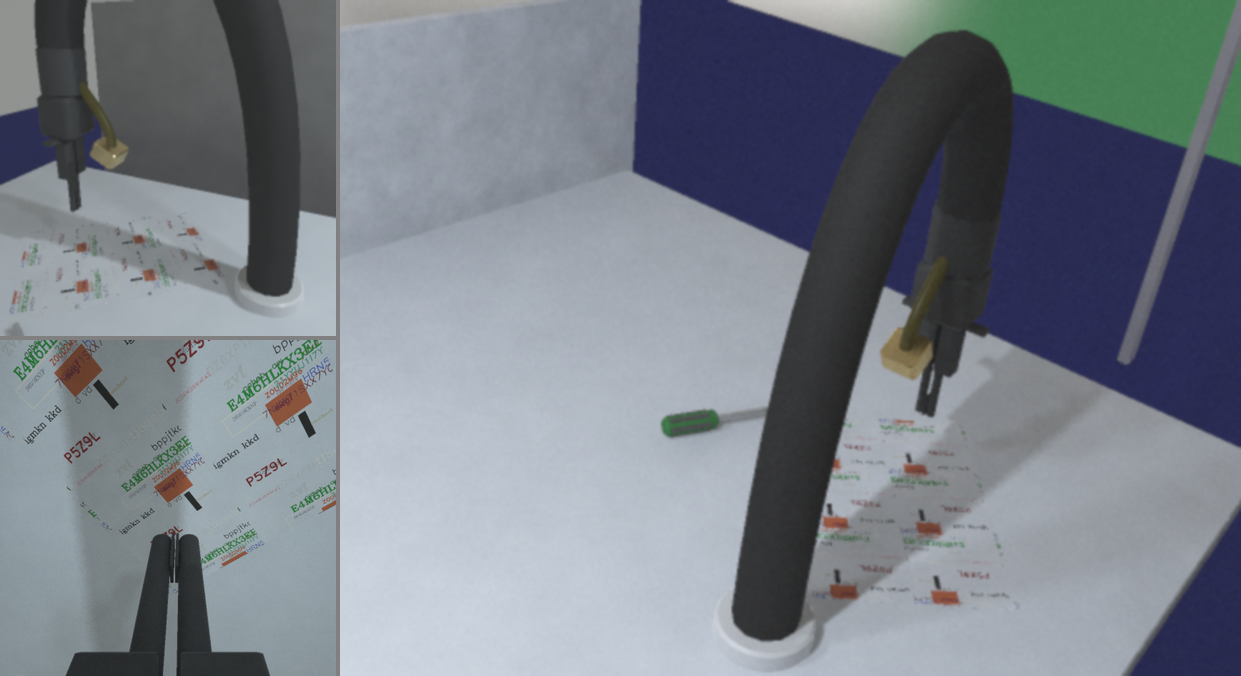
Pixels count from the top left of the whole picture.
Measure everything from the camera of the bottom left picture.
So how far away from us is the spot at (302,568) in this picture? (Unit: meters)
0.212 meters.
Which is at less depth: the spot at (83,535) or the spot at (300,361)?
The spot at (300,361) is nearer the lens.
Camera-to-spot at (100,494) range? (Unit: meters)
The spot at (100,494) sits about 0.188 meters away.
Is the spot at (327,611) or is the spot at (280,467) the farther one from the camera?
The spot at (327,611), I'd say.
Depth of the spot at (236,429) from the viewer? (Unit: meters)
0.159 meters, roughly.
